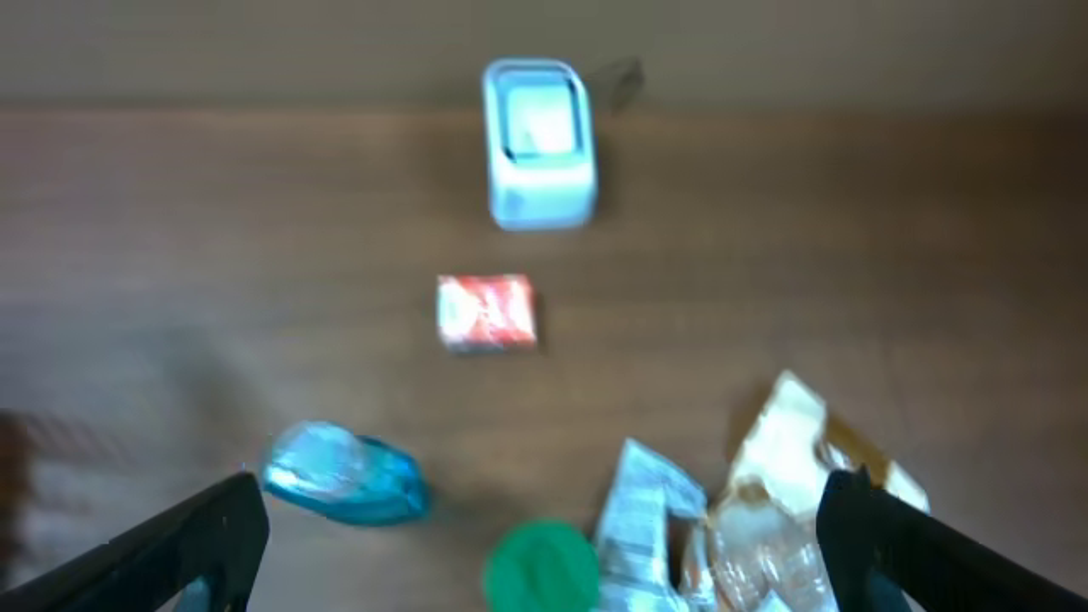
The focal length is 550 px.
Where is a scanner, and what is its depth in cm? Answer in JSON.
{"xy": [539, 140], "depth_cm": 47.6}
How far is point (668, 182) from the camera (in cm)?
57.2
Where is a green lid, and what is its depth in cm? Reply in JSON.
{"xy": [541, 570], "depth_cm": 31.9}
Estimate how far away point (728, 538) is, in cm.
39.9
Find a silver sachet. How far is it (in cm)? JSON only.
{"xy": [655, 517], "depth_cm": 38.5}
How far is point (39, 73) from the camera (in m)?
0.487
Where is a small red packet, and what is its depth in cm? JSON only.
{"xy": [488, 315], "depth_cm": 44.3}
